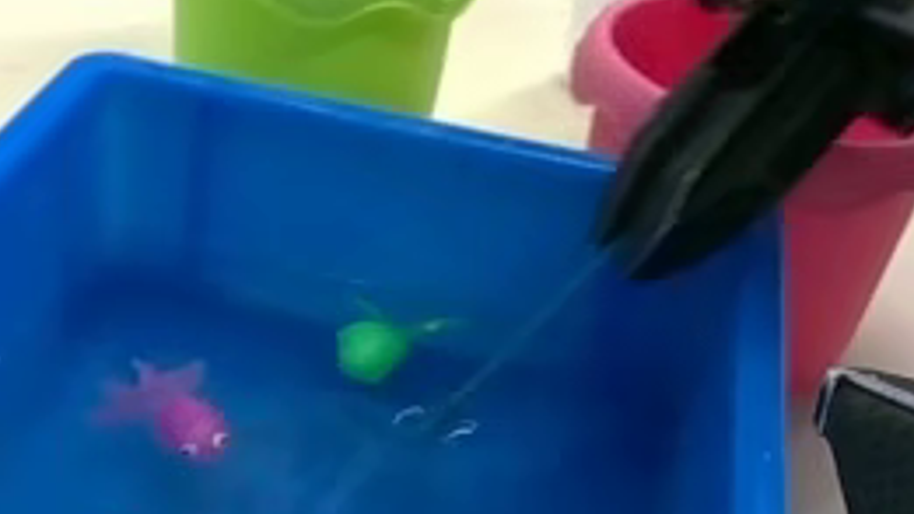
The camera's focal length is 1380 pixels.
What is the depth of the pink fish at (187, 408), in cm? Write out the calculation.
Actual size ~ 2.8 cm
Edges: (129, 385), (227, 425)
Size in pixels = sqrt((227 - 129)**2 + (425 - 385)**2) = 106 px
Depth = focal length * actual size / size in pixels = 1380 * 2.8 / 106 = 36.5 cm
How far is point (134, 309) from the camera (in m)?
0.384
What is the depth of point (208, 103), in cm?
36.4
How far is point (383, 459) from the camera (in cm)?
34.9
